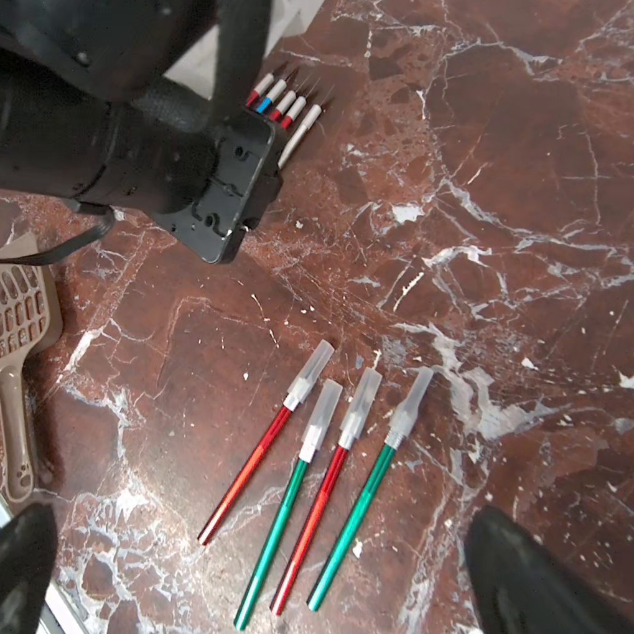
how far is the translucent protective cap at [319, 359] away from the gripper tips
Round it. Reply in plain English. The fingertips are 19 cm from the translucent protective cap at [319, 359].
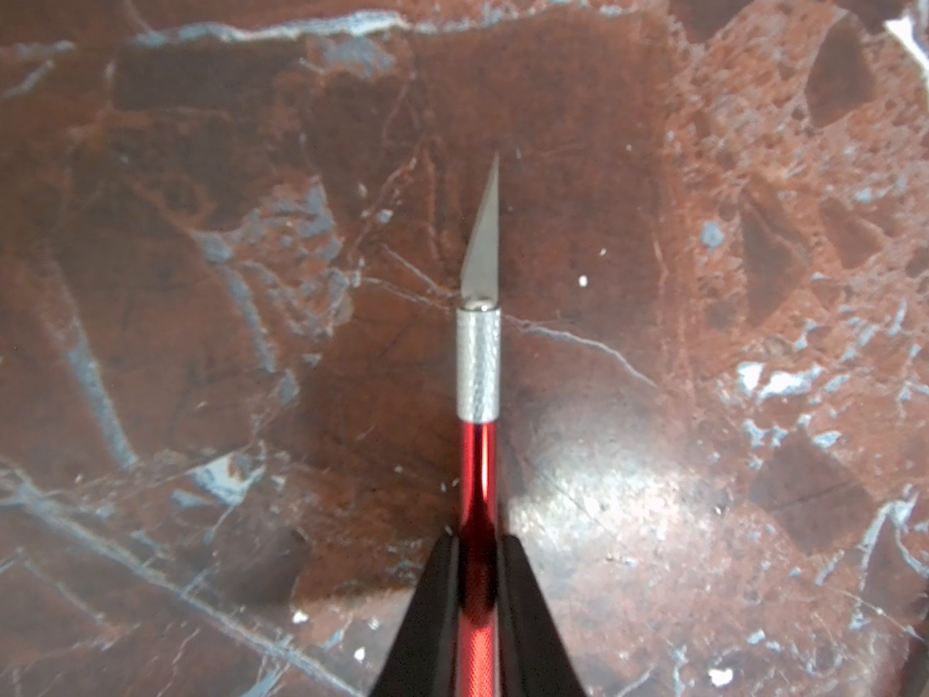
how far is the carving knife at [478, 460] away from the gripper tips
Round it. Reply in plain English. The fingertips are 2 cm from the carving knife at [478, 460].
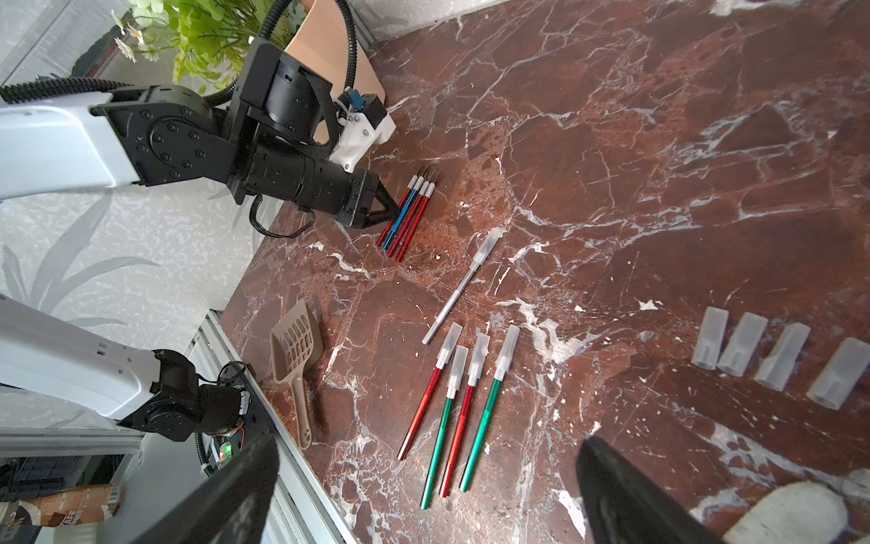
how far is the brown slotted scoop away from the gripper tips
Round it. Reply in plain English. The fingertips are 43 cm from the brown slotted scoop.
